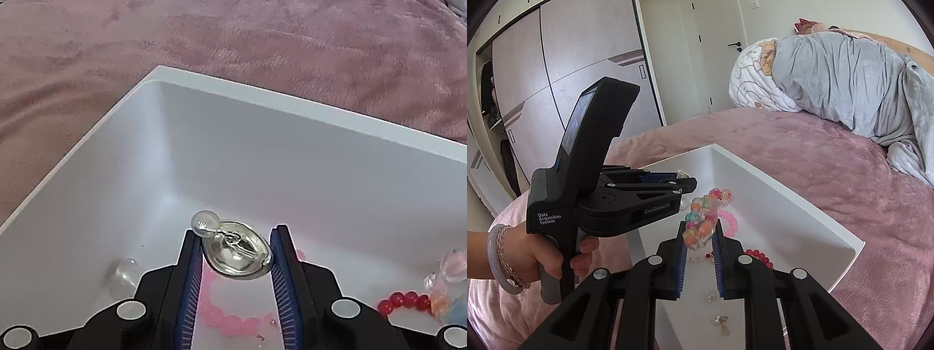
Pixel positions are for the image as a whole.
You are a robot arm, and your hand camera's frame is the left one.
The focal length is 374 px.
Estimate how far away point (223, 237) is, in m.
0.114
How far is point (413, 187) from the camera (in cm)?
17.6
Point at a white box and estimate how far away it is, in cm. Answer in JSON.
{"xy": [397, 153], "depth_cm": 16.8}
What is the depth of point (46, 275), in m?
0.152
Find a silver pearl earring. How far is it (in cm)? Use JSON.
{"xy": [236, 256], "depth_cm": 11.3}
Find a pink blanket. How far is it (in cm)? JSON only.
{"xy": [166, 44], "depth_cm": 38.6}
